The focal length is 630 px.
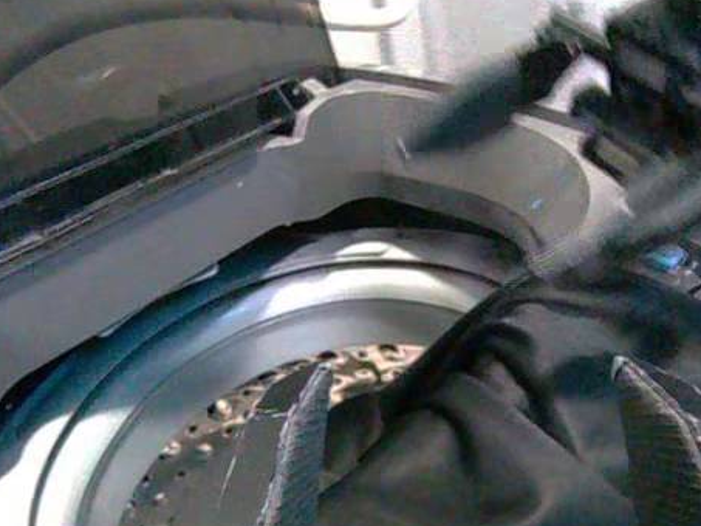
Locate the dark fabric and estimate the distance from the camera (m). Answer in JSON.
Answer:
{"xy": [503, 500], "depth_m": 0.193}

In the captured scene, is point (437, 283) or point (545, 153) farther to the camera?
point (437, 283)

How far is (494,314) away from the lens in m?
0.266

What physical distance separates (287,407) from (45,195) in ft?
1.236

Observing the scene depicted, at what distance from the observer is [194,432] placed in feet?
1.846

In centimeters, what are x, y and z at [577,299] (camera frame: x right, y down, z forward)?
(9.5, 1.5, 25.9)

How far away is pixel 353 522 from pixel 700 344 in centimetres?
14.7

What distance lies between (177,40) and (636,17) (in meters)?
0.347

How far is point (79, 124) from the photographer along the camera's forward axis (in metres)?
0.431

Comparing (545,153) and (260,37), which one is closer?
(545,153)

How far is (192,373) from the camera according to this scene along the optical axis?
0.539 m

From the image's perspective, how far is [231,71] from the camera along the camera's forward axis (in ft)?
1.600

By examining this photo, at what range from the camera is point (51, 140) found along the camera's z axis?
16.60 inches

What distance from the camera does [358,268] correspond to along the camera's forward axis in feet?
1.837

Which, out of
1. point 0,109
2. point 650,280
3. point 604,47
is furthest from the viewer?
point 0,109

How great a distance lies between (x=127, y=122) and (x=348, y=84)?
0.577 feet

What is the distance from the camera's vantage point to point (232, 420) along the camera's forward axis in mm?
577

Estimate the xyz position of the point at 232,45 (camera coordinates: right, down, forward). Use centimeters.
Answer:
(-8.8, -16.3, 48.5)
